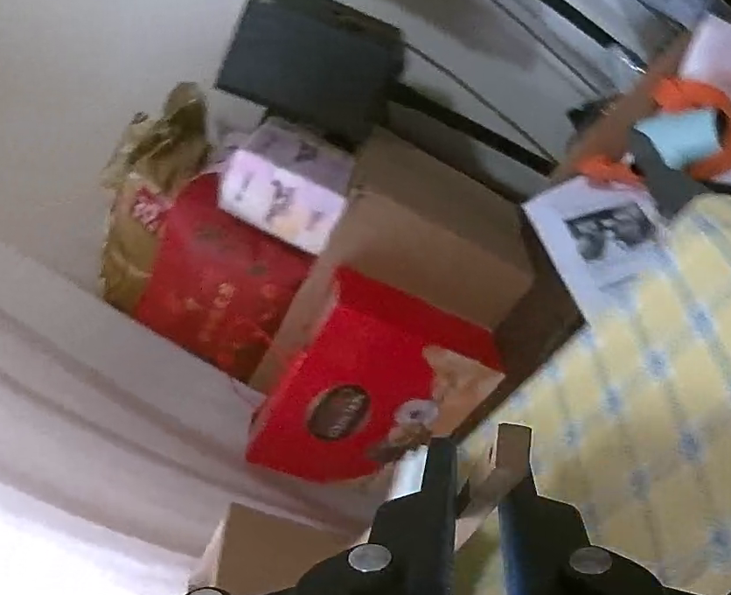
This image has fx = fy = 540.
<question>In this picture, how far from the camera is the spot at pixel (247, 149)? (in cm) Format: JSON</question>
<answer>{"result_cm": 65.8}</answer>
<question>From where this photo was taken, how far away is the spot at pixel (470, 354)? (in cm) Format: JSON</question>
<answer>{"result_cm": 65.3}</answer>
<question>The spot at pixel (170, 517) is how far from the spot at pixel (204, 288)? (in cm) Format: JSON</question>
<answer>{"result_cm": 30.9}</answer>
<question>Work out how far the spot at pixel (191, 207) is from the camera's viewpoint. (in cm) Format: JSON</question>
<answer>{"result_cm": 68.3}</answer>
<question>Q: distance between the spot at pixel (423, 409) and the spot at pixel (247, 149)? (in cm) Format: JSON</question>
<answer>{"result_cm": 40.7}</answer>
